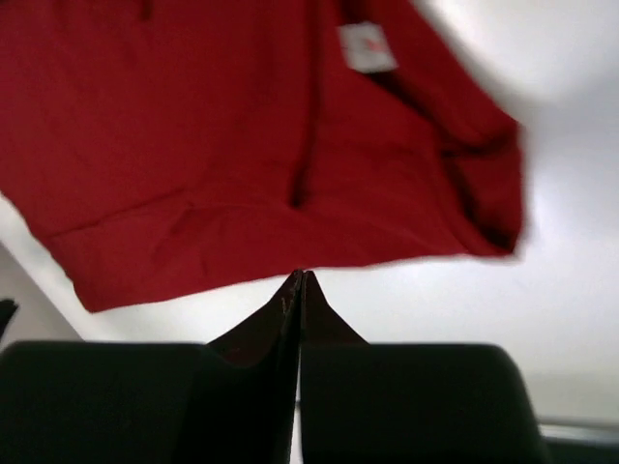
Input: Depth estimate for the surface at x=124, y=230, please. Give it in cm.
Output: 42.4
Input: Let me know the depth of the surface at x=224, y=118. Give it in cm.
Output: 27.2
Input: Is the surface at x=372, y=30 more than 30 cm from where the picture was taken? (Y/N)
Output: N
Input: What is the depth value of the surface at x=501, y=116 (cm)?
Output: 19.0
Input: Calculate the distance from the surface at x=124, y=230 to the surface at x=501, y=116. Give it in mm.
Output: 393
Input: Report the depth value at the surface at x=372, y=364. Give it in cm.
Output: 3.3
